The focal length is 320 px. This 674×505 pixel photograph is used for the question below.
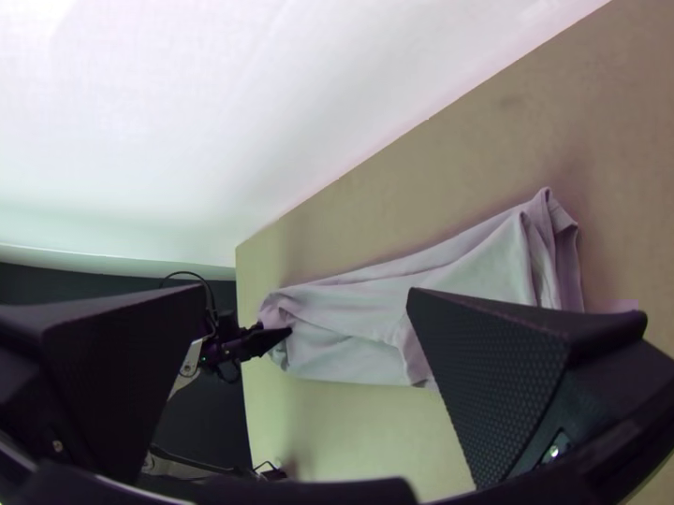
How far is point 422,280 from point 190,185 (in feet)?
1.518

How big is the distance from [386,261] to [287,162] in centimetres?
24.1

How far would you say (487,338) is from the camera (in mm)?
67

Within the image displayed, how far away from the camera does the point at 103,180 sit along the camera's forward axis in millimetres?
497

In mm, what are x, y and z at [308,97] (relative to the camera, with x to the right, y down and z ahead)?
(-34, -193, 369)

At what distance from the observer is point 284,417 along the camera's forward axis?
684 mm

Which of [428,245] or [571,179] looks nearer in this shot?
[571,179]

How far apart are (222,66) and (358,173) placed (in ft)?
0.863

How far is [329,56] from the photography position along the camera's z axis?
30.1 cm

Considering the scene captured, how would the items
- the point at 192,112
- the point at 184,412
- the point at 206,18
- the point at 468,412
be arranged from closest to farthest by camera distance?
the point at 468,412, the point at 206,18, the point at 192,112, the point at 184,412

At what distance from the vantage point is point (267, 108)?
38.0 cm

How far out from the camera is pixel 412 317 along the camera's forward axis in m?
0.108

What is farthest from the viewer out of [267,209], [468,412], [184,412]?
[184,412]

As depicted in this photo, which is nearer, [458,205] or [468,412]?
[468,412]

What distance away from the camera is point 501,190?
0.968ft

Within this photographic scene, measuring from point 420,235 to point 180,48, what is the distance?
35.0 centimetres

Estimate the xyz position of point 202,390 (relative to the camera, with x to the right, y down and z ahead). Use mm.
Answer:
(-729, 803, 1586)

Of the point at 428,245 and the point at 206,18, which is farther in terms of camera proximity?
the point at 428,245

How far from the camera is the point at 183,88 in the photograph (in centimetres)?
31.4

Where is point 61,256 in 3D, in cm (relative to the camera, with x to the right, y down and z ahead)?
(-124.6, 6.6, 107.2)

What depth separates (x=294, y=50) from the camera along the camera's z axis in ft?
0.945

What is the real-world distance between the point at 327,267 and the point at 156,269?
1.276 metres

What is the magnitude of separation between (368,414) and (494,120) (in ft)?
1.428
